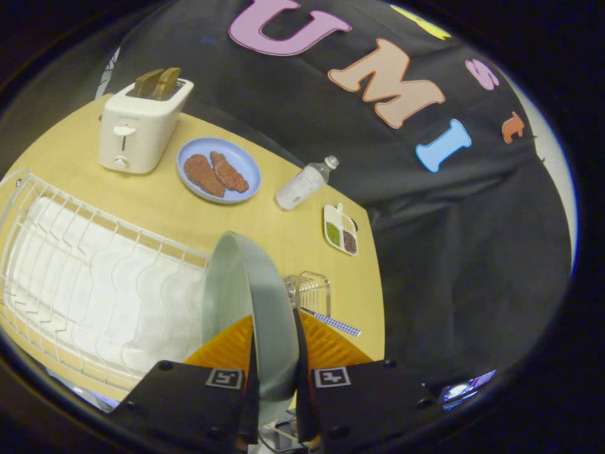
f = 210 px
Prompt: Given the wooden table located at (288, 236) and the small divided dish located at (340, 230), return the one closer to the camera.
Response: wooden table

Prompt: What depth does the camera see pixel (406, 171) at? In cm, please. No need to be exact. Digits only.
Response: 75

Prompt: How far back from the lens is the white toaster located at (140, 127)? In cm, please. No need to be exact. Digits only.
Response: 21

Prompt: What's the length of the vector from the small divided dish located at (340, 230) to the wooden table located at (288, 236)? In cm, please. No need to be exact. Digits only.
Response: 20

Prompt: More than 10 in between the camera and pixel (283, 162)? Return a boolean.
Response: true

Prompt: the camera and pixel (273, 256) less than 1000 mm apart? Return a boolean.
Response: true

